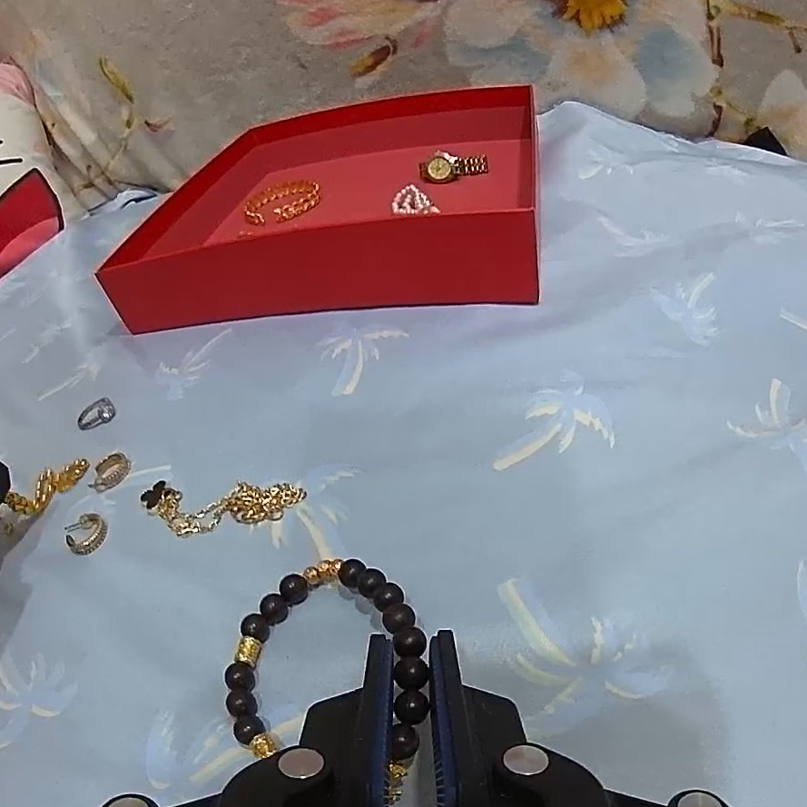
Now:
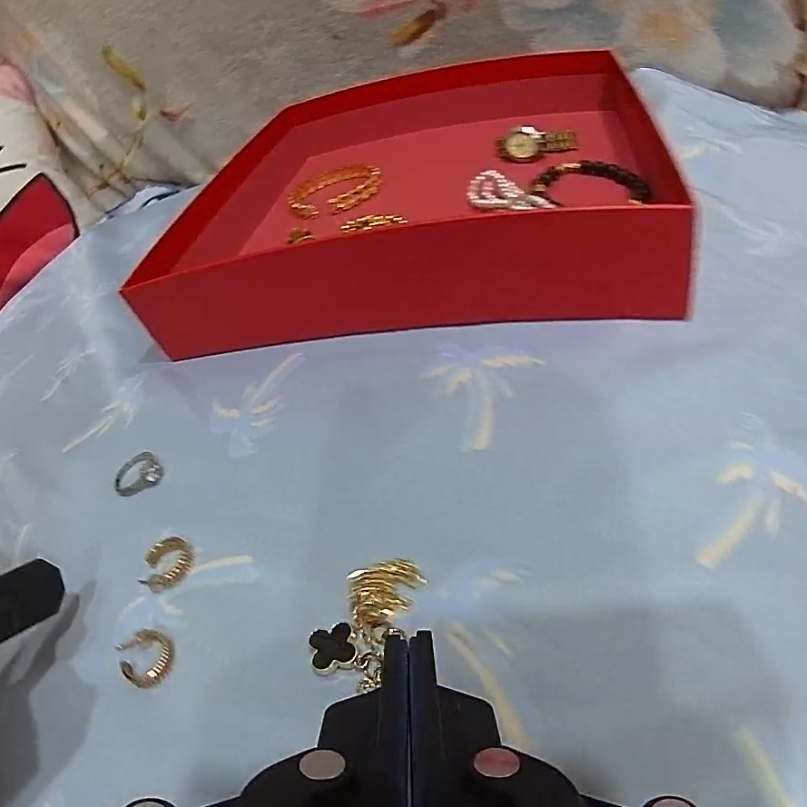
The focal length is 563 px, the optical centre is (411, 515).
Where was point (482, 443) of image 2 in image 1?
[349, 390]
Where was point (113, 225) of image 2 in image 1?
[93, 221]
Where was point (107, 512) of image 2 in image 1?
[69, 440]
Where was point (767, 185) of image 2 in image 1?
[650, 200]
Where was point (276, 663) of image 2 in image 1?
[176, 531]
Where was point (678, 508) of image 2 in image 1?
[486, 432]
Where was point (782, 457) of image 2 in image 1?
[587, 400]
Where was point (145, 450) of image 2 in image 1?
[103, 397]
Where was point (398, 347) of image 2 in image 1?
[305, 324]
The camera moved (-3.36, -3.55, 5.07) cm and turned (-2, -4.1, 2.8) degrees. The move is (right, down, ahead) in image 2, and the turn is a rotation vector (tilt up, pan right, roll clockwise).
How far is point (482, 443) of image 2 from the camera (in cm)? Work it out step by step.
Match in image 1: (349, 390)
Lens distortion: small
Corrected for the turn = (349, 390) rotated by (2, 4.1, -2.8) degrees = (383, 372)
Parallax in x = 383 - 482 = -99 px
Pixels from centre = 383 - 411 = -28 px
Depth = (focal length * move right - pixels from centre * move ahead) / parallax = (563 * (-3.36) - (-28) * 5.07) / (-99) = (-1891.68 - (-141.96)) / (-99) = -1749.72 / (-99) = 17.7 cm
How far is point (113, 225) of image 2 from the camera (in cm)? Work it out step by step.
Match in image 1: (93, 221)
Lens distortion: too large to triangulate
Estimated depth ≈ 43.0 cm
